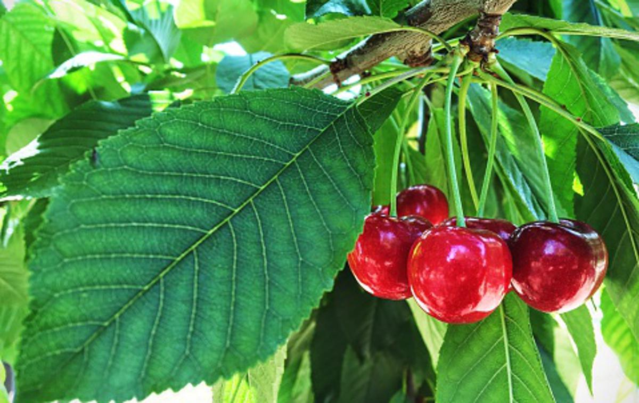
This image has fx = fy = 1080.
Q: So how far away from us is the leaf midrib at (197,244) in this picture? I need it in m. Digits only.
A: 0.220
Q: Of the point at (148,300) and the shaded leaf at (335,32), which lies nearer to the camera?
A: point at (148,300)
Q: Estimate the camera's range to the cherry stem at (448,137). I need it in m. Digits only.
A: 0.265
